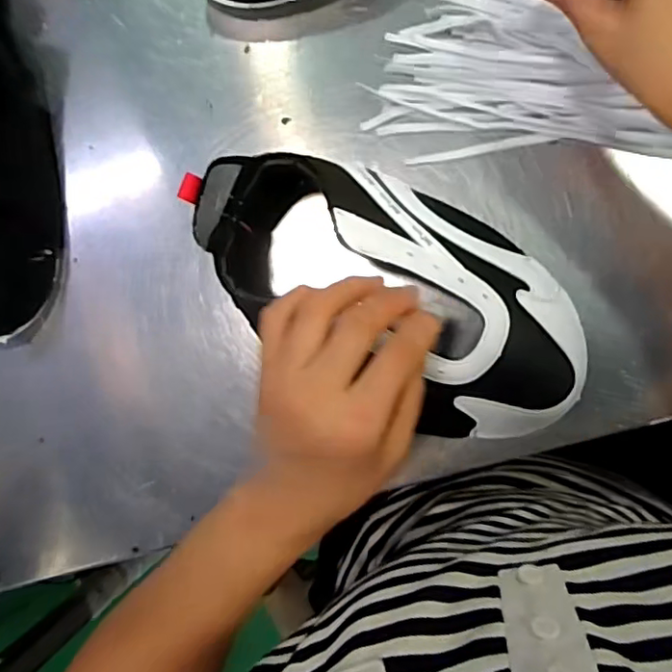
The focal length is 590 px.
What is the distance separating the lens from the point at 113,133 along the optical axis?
1.464ft

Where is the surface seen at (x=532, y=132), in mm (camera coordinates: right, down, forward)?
(133, -137, 398)

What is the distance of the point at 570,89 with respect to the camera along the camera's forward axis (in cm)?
38.7

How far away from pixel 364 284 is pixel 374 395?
6.4 cm

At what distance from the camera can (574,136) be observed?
395 millimetres

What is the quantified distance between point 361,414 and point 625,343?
0.766 feet

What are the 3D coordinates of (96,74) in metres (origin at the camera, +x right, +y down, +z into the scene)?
(-0.183, -0.200, 0.451)

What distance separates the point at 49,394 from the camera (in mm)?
463

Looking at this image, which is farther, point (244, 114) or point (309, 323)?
point (244, 114)

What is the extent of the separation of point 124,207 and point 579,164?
0.33 m

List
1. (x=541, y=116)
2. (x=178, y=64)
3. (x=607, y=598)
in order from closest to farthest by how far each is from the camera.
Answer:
(x=607, y=598) → (x=541, y=116) → (x=178, y=64)

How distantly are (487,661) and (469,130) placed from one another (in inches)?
12.57

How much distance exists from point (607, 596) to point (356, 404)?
136 mm

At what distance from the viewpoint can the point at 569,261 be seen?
1.340ft

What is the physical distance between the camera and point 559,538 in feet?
0.96

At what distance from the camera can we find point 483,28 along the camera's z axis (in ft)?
1.29

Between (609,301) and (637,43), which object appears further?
(609,301)

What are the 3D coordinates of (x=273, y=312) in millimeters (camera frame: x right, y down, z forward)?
(-31, -12, 293)

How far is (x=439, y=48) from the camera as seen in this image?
1.322ft

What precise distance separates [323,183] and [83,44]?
0.25m

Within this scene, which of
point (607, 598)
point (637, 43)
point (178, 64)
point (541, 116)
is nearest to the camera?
point (607, 598)

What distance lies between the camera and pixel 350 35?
0.42m
